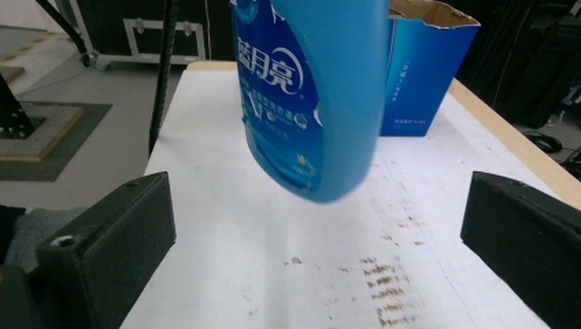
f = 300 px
1. Guess how far the surface at (273, 184) is from the lens.
About 14 in.
2. Based on this photo, what's the distance between the surface at (562, 189) and the surface at (96, 211)?
About 20 in.
3. 30 in — is the surface at (562, 189) closer than that to the camera?
Yes.
4. What's the range from the camera to the surface at (463, 178)?
About 15 in.
5. distance from camera to the surface at (474, 284)?
About 11 in.
6. Estimate the camera's range to the surface at (352, 22).
About 4 in.
7. Which is closer to the camera if you compare the surface at (554, 135) and the surface at (96, 211)?
The surface at (96, 211).
